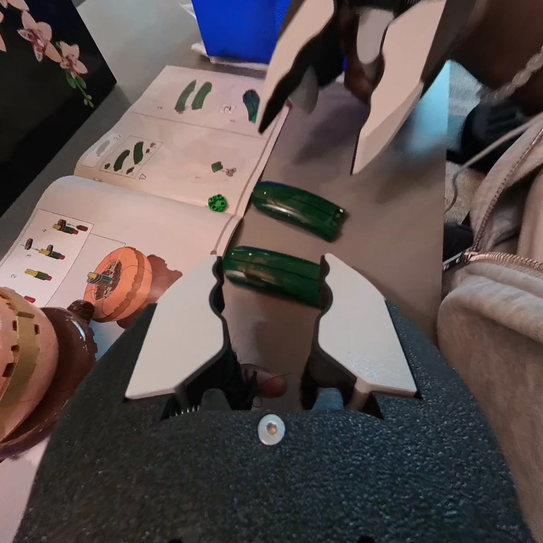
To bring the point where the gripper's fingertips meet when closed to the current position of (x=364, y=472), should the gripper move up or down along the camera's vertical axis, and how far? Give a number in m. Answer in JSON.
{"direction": "down", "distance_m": 0.047}

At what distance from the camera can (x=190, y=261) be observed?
178 mm

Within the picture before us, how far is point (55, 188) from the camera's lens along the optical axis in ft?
0.675

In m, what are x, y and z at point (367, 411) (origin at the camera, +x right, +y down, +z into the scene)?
(0.027, 0.039, 0.063)

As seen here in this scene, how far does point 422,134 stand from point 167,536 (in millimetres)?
318

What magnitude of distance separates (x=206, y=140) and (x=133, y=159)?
0.246ft

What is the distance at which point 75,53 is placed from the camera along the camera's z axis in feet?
0.751

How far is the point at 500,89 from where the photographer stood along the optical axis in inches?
7.09

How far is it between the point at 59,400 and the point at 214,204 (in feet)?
0.539

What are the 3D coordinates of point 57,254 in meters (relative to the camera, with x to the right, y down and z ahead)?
(-0.175, -0.014, 0.186)

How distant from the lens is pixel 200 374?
0.065m

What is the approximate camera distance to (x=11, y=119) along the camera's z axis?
19.5 centimetres

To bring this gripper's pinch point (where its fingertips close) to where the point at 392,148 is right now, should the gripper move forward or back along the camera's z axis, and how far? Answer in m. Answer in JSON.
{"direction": "forward", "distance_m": 0.082}

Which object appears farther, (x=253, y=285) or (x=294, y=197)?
(x=294, y=197)

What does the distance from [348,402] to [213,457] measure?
4.1 centimetres

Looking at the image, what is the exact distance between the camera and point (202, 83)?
0.276 metres

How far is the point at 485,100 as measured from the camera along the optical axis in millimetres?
194

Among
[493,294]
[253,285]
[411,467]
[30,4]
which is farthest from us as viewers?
[30,4]

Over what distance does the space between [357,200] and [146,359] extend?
0.648 ft

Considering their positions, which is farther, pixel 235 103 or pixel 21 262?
pixel 235 103

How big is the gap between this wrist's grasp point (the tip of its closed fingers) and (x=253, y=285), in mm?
31

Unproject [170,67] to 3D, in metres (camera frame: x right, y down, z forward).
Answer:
(-0.129, -0.261, 0.292)

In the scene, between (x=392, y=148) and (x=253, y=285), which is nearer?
(x=253, y=285)

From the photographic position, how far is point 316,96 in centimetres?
20.5

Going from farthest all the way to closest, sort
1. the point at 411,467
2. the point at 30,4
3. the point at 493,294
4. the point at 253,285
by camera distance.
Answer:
the point at 30,4 > the point at 253,285 > the point at 493,294 > the point at 411,467

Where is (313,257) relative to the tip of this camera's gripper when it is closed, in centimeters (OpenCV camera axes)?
(3.3, -0.2, 3.7)

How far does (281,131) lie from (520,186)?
20.1 centimetres
